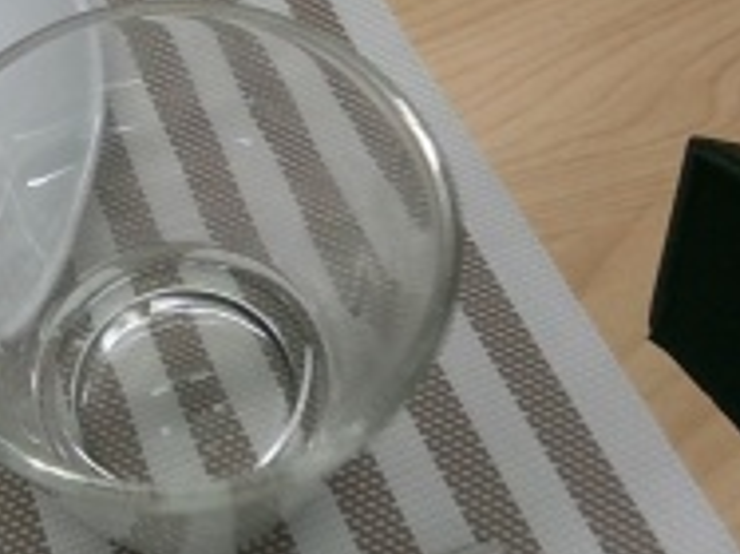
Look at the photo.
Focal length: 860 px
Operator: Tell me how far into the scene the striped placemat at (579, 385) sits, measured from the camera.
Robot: 7.9 inches
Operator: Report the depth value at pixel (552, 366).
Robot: 8.0 inches
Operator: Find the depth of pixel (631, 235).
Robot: 8.7 inches
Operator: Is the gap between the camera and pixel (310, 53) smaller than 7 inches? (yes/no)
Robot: yes
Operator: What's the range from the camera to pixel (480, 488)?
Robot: 7.4 inches
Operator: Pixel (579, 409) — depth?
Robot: 7.8 inches
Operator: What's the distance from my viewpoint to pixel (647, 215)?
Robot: 8.8 inches
